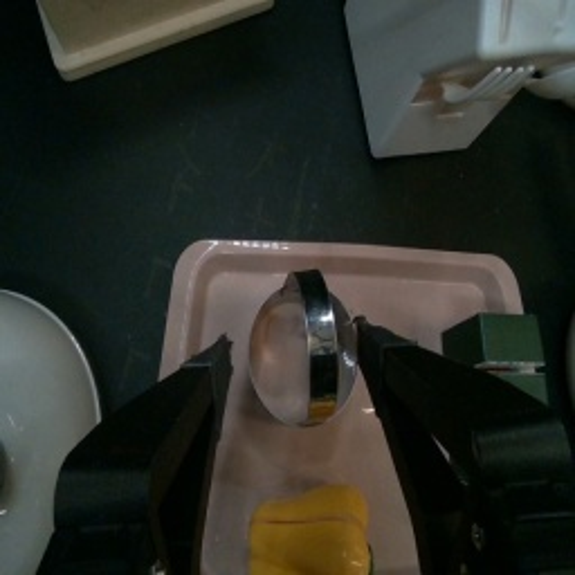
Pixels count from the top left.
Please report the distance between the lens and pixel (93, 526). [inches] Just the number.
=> 2.7
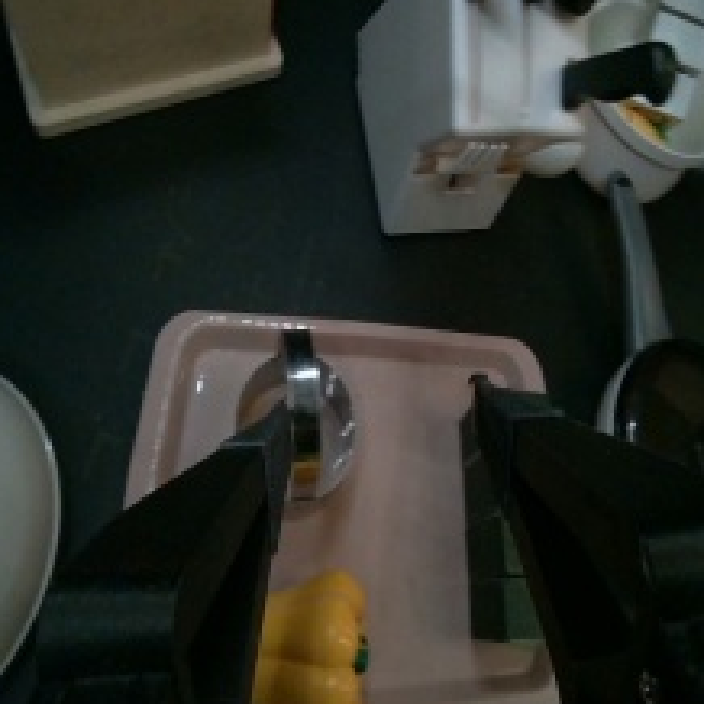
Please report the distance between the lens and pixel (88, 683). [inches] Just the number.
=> 2.8
